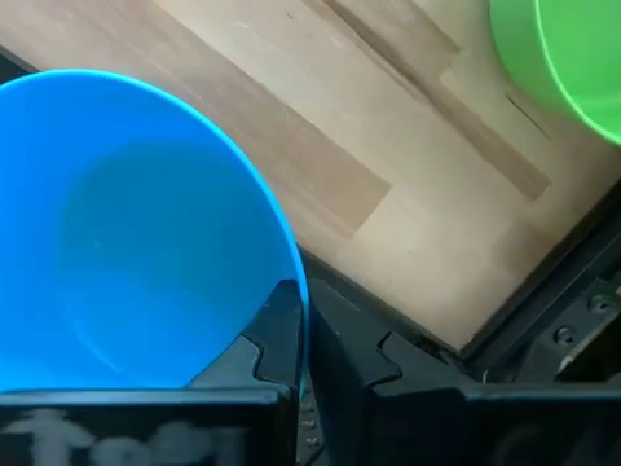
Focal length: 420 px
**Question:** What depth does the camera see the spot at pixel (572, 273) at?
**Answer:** 20 cm

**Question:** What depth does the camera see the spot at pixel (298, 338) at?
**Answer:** 7 cm

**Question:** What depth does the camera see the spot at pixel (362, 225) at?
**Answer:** 19 cm

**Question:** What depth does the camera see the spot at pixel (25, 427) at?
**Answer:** 3 cm

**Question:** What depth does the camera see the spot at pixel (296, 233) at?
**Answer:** 19 cm

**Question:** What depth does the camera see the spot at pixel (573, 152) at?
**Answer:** 19 cm

